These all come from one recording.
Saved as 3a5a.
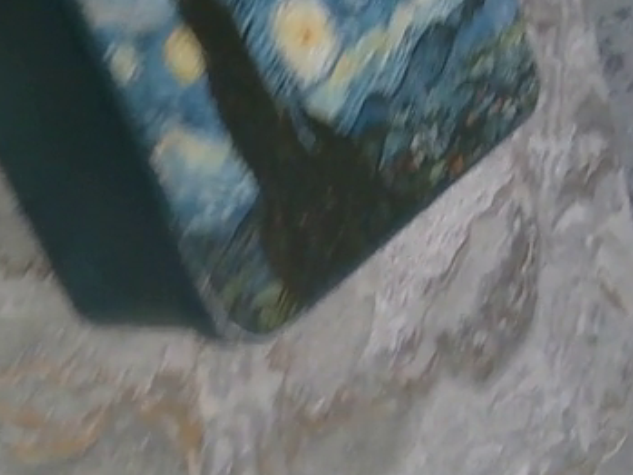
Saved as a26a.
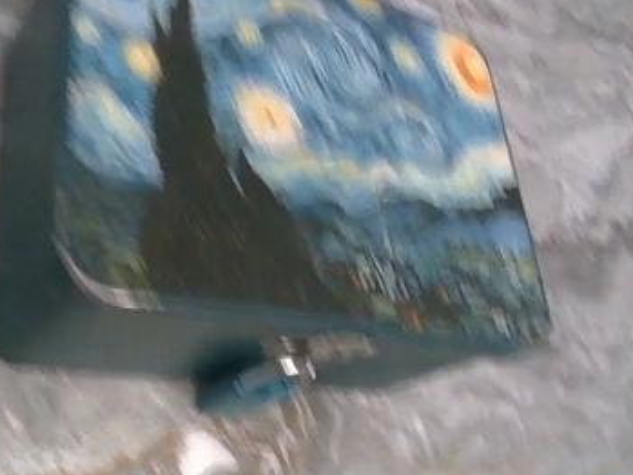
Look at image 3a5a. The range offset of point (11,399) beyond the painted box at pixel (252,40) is 0.030 m.
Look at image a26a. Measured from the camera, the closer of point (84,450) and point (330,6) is point (84,450).
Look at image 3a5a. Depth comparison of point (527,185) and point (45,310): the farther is point (527,185).
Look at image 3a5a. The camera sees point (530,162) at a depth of 0.424 m.
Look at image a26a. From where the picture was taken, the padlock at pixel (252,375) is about 0.221 m away.
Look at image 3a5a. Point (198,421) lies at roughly 0.247 m from the camera.
